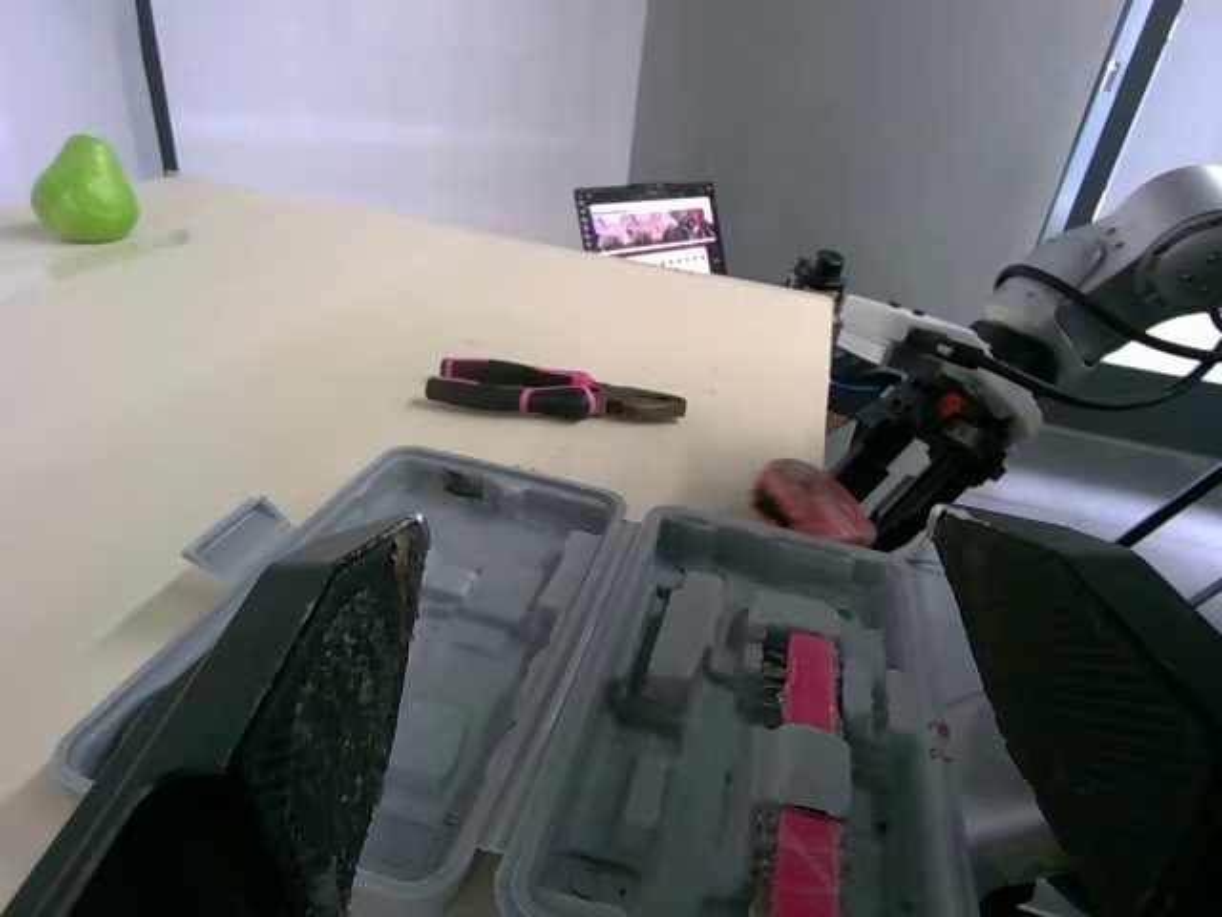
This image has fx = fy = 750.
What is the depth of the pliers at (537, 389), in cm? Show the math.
Physical size ≈ 14.7 cm
Edge pixels: (431, 379), (683, 404)
Apparent size = √((683 - 431)² + (404 - 379)²) = 253 px
Distance from the camera = focal length × physical size / apparent size = 750 × 14.7 / 253 = 43.6 cm
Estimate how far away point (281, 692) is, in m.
0.060
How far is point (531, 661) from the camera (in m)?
0.246
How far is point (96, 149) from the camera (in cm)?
59.7
